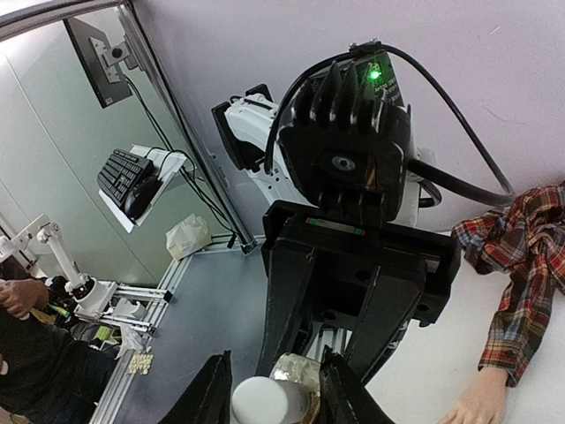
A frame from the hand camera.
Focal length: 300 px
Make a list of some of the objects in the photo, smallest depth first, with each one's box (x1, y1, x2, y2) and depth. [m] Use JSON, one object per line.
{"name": "black monitor", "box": [64, 18, 132, 108], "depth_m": 0.551}
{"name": "black computer mouse", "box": [124, 175, 162, 220], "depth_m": 0.574}
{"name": "white plastic bag", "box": [116, 323, 143, 360], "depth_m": 0.716}
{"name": "black keyboard", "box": [97, 148, 154, 208], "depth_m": 0.742}
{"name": "white plastic bag", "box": [166, 214, 212, 261], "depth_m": 0.952}

